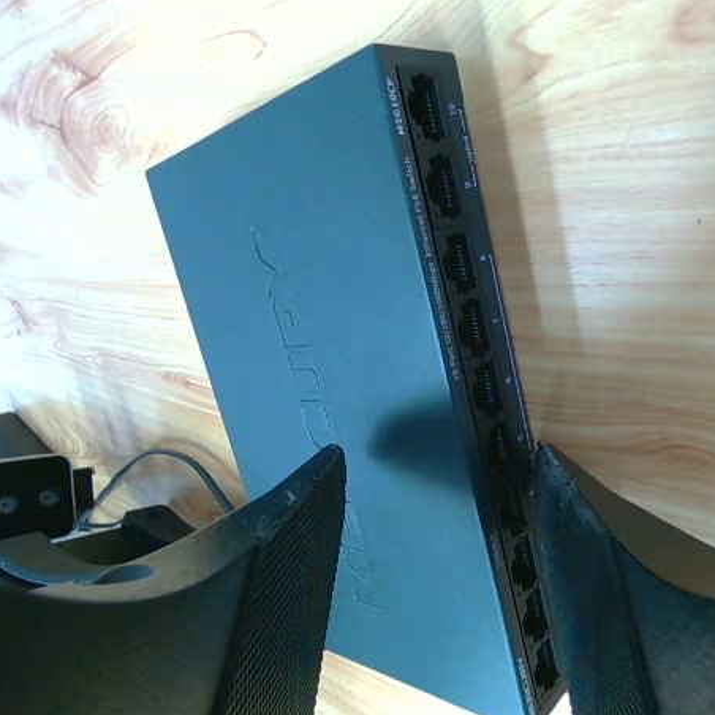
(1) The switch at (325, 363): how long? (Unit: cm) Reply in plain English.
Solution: Best guess, 15.5 cm.
